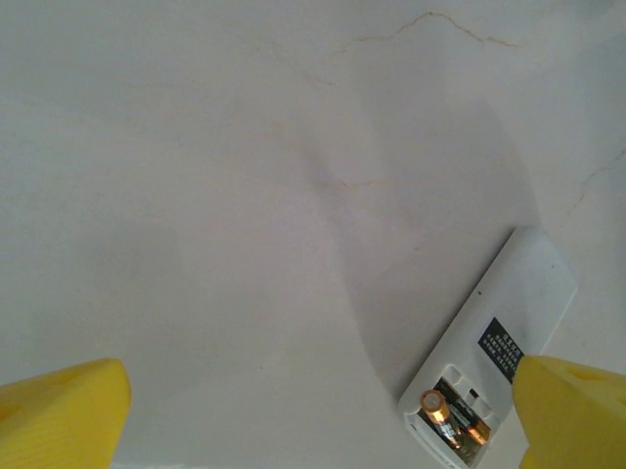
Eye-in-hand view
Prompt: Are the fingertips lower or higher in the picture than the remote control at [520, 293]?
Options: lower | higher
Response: lower

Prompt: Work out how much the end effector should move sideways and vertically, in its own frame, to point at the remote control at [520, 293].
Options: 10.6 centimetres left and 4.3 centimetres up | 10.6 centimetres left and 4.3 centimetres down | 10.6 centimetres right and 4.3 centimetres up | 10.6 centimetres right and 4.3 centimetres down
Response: 10.6 centimetres right and 4.3 centimetres down

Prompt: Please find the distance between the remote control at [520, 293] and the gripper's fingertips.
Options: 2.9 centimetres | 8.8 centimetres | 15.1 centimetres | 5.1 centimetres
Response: 15.1 centimetres

